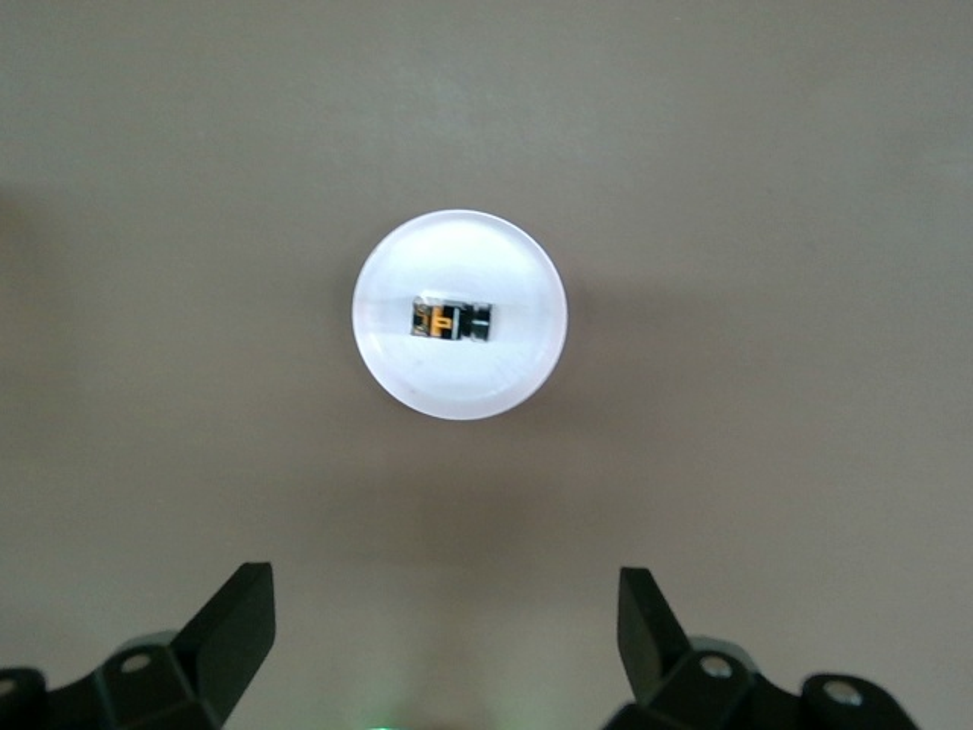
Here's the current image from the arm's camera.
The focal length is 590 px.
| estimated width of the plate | 187 millimetres |
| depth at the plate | 536 millimetres |
